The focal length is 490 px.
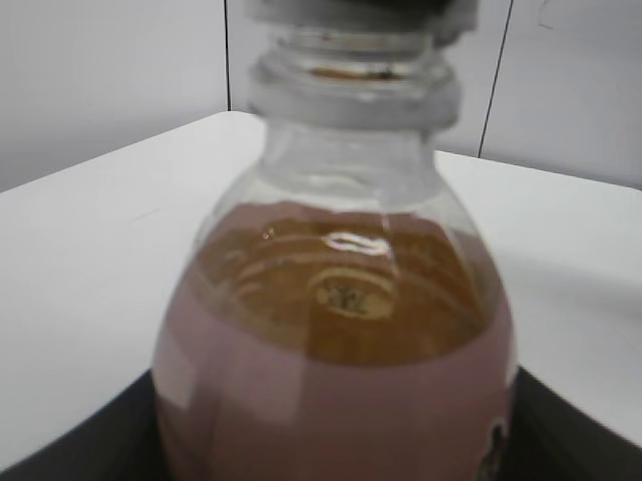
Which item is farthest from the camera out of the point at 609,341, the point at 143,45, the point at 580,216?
the point at 143,45

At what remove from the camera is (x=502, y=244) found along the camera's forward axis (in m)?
0.389

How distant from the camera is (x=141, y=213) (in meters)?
0.418

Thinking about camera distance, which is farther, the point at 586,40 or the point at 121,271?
the point at 586,40

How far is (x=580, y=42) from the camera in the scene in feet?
1.593

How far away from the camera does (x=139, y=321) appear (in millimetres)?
299

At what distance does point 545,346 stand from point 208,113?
1.854ft

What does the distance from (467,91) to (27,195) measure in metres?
0.454

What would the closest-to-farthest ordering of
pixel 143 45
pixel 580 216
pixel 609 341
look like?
pixel 609 341 → pixel 580 216 → pixel 143 45

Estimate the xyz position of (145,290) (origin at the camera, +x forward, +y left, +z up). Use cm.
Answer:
(32.6, 11.7, -4.2)

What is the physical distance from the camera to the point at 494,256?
371mm

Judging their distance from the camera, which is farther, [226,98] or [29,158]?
[226,98]

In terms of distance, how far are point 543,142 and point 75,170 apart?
484 mm

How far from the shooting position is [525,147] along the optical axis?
1.803 ft

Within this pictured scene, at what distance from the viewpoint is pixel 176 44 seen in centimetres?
62.5

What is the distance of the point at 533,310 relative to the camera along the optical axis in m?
0.314

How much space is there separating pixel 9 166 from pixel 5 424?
1.143 feet

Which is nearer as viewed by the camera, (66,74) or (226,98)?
(66,74)

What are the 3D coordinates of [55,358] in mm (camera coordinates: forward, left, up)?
(268, 144, -71)

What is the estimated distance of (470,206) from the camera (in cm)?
44.8

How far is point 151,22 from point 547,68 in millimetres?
445

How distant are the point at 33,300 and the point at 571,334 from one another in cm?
32.9

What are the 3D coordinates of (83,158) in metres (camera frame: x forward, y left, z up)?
(0.563, 0.272, 0.077)
